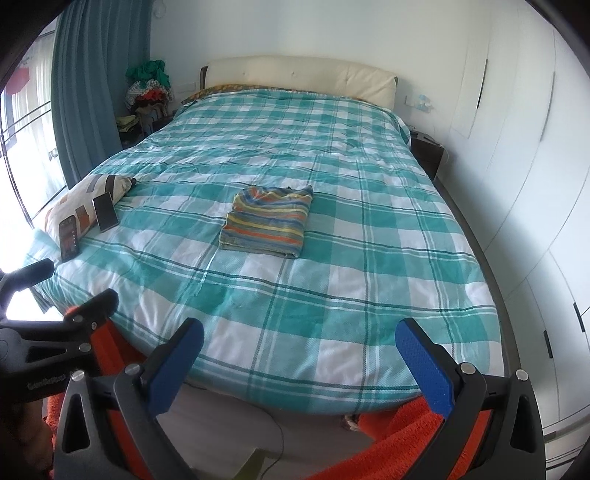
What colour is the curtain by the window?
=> The curtain is greyish blue.
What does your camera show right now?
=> A bedroom seen past two black grippers with blue pads, with a checked sheet over a large bed, a folded striped cloth and two phones on it, and white cabinets along the right wall.
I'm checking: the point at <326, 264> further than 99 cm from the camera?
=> nope
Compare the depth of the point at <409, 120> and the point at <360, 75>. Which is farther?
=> the point at <409, 120>
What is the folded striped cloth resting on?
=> It is resting on the checked sheet on the bed.
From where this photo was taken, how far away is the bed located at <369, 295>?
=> 42.0 cm
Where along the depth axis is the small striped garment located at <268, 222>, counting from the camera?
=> 54.0 cm
